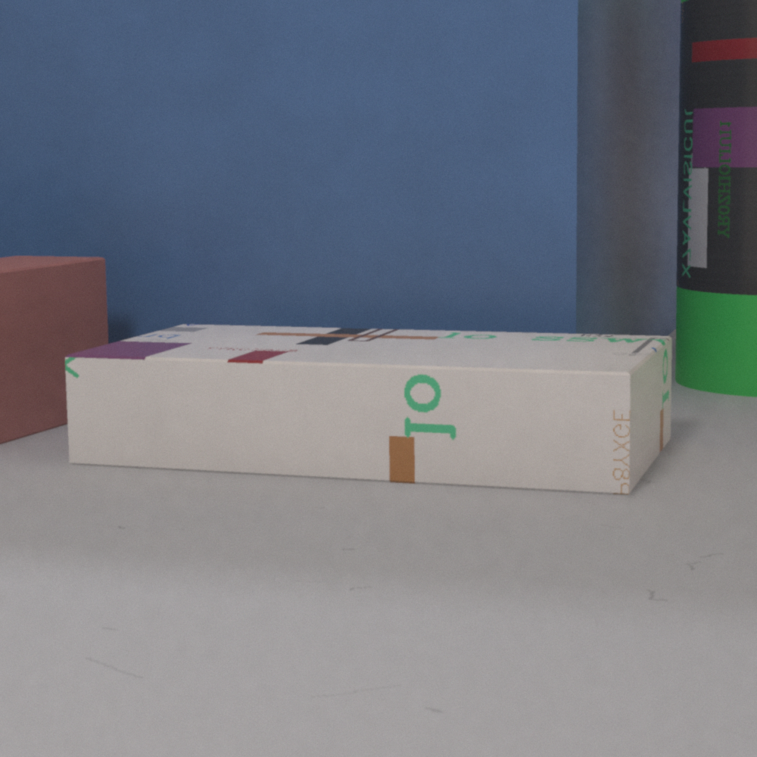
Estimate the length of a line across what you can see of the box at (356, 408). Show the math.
Real size ≈ 19.6 cm
Opposite edges: (66, 401), (670, 416)
Size in pixels = √((670 - 66)² + (416 - 401)²) = 604 px
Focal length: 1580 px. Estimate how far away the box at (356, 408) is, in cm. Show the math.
Depth = focal length · real size / size in pixels = 1580 · 19.6 / 604 = 51.3 cm
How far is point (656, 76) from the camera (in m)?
0.750
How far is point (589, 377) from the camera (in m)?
0.448
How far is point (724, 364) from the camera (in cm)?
62.6
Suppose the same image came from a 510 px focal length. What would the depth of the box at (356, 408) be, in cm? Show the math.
Depth = focal length · real size / size in pixels = 510 · 19.6 / 604 = 16.5 cm
